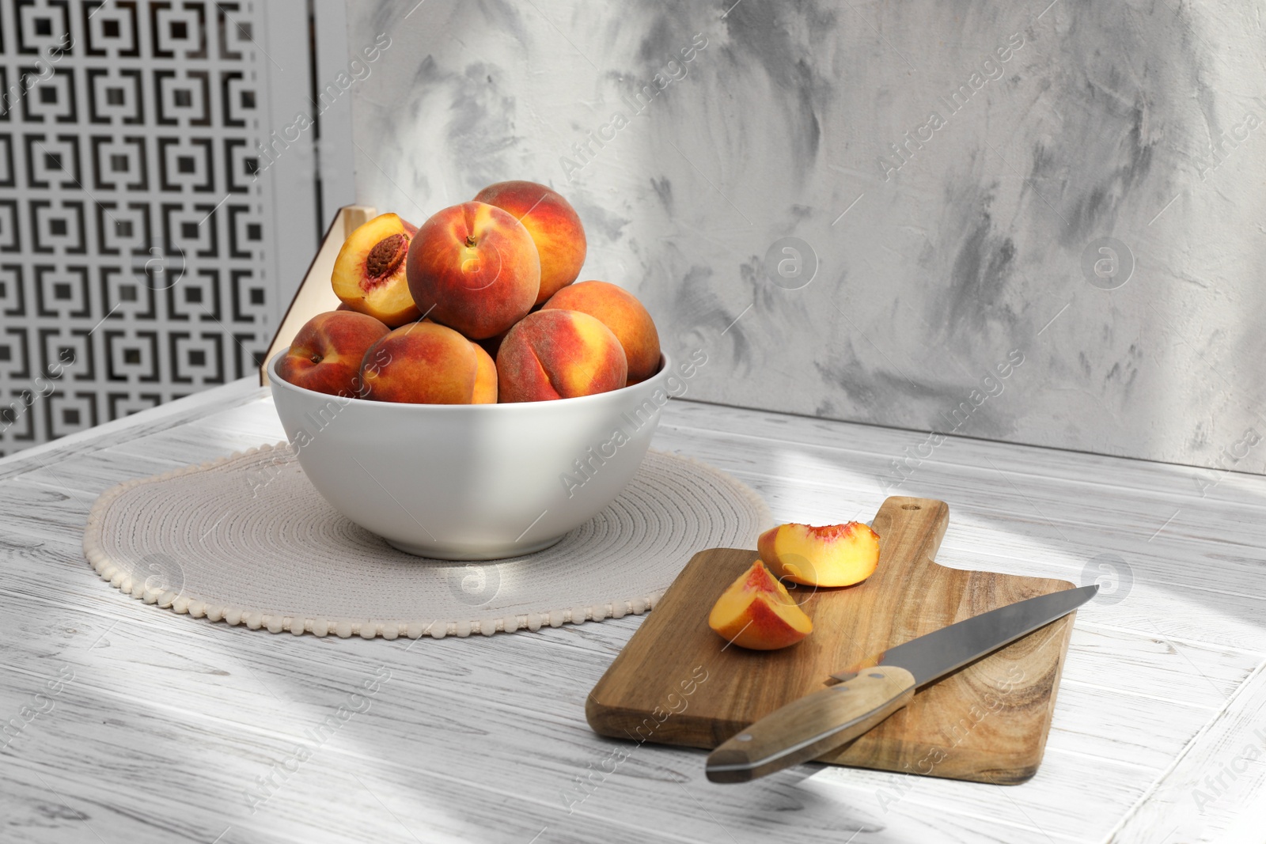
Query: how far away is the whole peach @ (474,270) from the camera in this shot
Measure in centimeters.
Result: It's 99.2 centimeters away.
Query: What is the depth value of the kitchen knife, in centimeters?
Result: I'd say 84.8 centimeters.
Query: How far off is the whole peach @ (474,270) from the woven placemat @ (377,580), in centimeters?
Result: 18.7 centimeters or so.
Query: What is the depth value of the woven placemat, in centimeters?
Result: Close to 103.7 centimeters.
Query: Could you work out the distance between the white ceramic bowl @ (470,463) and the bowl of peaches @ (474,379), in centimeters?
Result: That's roughly 4.6 centimeters.
